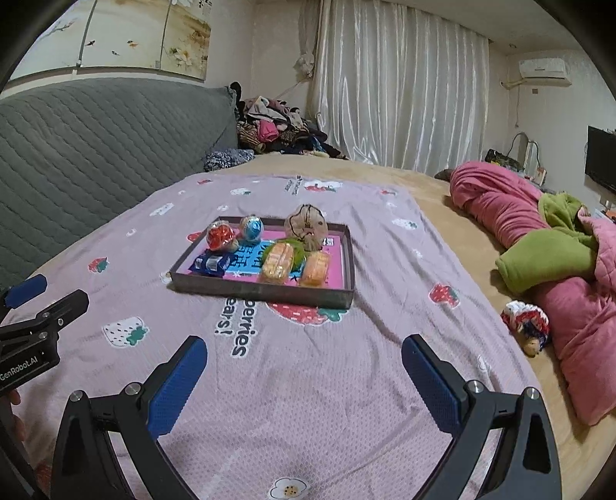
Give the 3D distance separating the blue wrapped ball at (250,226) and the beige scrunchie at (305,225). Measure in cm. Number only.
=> 11.3
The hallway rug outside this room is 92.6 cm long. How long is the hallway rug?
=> 92.6 cm
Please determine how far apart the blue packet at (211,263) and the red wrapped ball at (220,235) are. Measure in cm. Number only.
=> 5.0
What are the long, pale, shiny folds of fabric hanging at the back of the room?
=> Curtains
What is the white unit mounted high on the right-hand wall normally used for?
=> It is used to cool or heat the air in a room.
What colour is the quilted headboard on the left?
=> The quilted headboard is grey.
